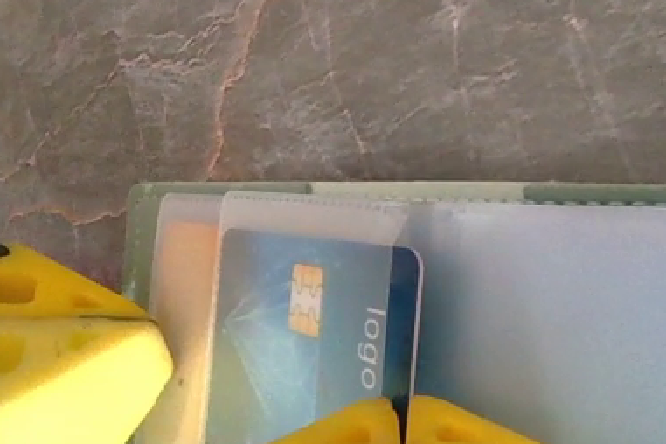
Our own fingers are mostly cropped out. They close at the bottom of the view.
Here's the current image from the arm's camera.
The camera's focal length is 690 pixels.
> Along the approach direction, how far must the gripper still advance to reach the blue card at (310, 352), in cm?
Roughly 2.0 centimetres
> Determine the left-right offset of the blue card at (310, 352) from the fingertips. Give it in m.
0.016 metres to the left
